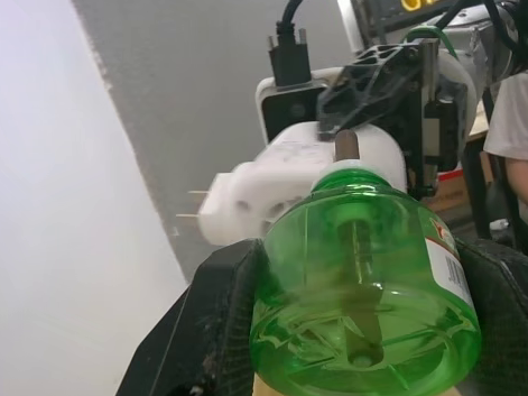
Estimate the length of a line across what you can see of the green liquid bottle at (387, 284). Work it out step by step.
Physical span ~ 3.8 cm
Opposite edges: (259, 284), (465, 284)
Apparent span = 465 - 259 = 206 px
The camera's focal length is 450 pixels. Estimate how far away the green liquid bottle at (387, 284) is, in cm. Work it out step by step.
Depth = focal length * physical span / apparent span = 450 * 3.8 / 206 = 8.3 cm
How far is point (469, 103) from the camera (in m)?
0.233
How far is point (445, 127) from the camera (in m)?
0.202
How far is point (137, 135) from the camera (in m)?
0.673
